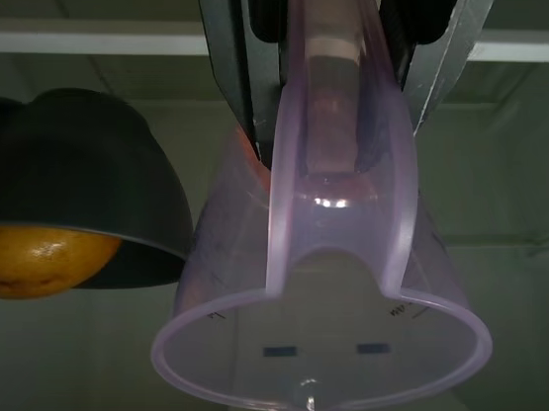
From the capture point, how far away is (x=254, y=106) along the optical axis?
74 mm

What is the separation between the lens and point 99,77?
0.39 meters

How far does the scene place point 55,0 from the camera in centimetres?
31.2

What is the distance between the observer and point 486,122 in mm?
460

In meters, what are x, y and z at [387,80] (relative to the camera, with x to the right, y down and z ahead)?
(0.021, -0.023, 0.073)

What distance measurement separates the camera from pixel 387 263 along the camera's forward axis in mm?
69

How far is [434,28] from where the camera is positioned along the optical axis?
63 millimetres

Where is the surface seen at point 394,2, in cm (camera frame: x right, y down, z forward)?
(2.2, -3.7, 7.1)

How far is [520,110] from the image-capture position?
1.362 feet

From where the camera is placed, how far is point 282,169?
7.0 centimetres

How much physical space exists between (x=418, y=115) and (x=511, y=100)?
436 millimetres

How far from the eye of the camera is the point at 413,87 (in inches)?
2.73

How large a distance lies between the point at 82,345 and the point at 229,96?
35.3 centimetres

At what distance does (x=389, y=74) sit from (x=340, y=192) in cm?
2.3

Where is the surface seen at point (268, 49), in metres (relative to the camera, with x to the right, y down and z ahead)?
(-0.001, -0.026, 0.066)

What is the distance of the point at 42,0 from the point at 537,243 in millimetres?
484
